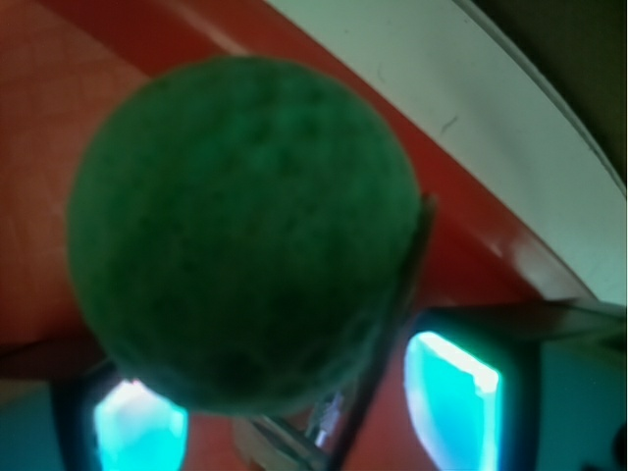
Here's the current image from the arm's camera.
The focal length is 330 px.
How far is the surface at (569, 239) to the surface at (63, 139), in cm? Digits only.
12.3
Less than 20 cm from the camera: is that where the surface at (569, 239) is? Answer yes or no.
yes
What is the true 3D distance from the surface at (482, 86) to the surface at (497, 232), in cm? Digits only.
3.7
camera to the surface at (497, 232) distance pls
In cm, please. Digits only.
6.2
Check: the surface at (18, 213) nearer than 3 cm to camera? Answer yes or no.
no
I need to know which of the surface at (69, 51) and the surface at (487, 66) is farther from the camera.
surface at (487, 66)
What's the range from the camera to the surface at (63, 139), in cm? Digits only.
5.5
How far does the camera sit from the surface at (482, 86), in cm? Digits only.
7.3
